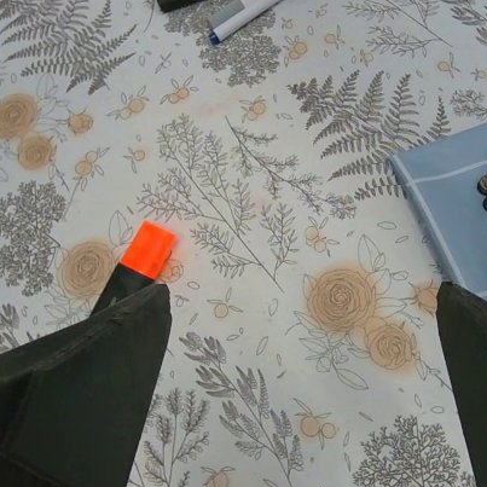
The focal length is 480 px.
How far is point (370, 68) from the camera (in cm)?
35.1
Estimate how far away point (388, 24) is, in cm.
36.3
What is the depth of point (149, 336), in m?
0.129
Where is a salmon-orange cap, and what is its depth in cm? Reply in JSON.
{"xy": [146, 254], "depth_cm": 30.4}
